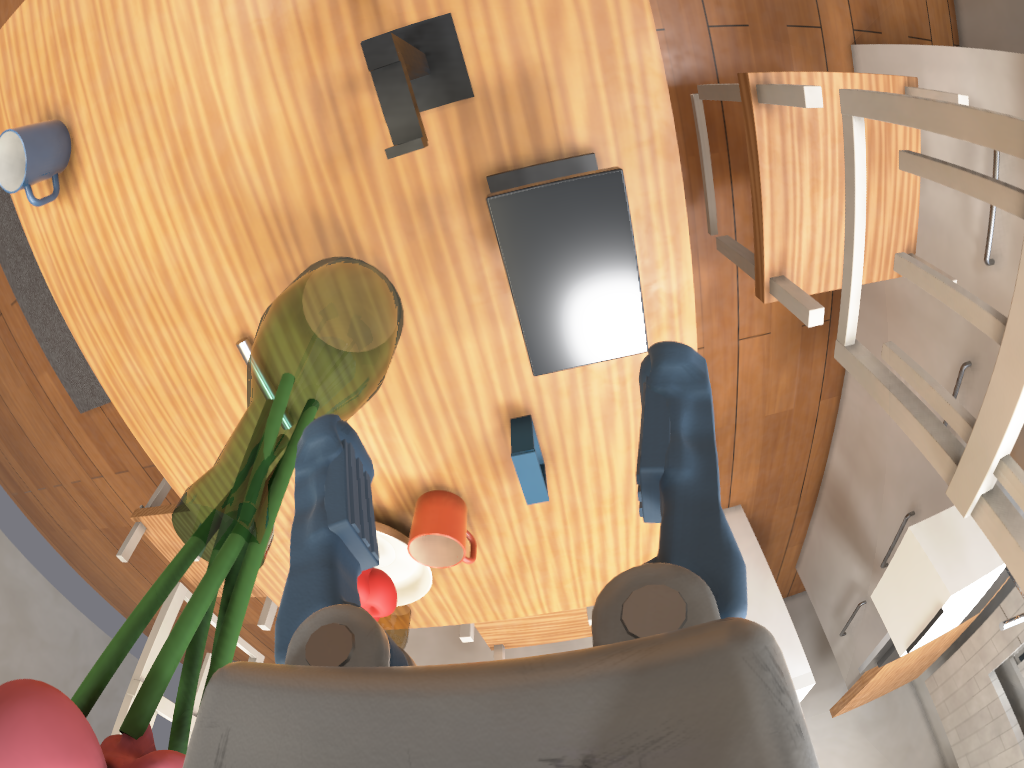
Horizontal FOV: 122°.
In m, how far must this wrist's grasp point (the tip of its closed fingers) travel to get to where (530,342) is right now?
0.304

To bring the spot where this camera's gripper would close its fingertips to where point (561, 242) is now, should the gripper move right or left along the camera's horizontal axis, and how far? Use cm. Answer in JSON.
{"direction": "right", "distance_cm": 4.4}

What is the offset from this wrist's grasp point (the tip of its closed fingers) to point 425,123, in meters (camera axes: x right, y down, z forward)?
(-0.090, -0.289, 0.339)

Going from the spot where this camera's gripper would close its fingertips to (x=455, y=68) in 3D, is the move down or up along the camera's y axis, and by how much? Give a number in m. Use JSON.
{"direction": "up", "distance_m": 0.339}

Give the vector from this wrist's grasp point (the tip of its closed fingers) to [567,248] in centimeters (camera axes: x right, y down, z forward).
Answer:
(4.9, -11.7, 25.3)

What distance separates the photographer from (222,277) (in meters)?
0.546

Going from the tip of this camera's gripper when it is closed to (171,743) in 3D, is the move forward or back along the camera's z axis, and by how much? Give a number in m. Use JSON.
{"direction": "forward", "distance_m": 0.049}

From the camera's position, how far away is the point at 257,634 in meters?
2.639

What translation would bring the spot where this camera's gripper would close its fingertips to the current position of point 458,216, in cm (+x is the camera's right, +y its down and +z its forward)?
(-5.7, -19.8, 39.9)

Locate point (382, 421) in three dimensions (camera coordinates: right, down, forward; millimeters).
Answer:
(-187, 54, 677)

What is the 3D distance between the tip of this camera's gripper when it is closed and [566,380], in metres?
0.528

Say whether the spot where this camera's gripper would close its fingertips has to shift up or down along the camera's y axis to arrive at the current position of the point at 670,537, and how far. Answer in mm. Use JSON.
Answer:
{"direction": "down", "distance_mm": 17}

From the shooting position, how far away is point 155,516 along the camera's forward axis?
1.227 meters

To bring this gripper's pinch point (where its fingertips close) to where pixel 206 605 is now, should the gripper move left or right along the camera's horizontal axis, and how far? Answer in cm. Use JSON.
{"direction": "left", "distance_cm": 16.9}

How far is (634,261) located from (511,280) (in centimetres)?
10.4

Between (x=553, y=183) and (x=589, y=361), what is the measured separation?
0.164 m

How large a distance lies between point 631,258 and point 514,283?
10.0cm

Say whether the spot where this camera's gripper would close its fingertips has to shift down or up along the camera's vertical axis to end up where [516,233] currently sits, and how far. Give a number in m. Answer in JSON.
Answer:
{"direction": "up", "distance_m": 0.127}

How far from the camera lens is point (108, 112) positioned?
1.315 feet

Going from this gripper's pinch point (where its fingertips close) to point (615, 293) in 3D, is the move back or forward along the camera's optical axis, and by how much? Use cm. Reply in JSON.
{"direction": "forward", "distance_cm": 27.5}
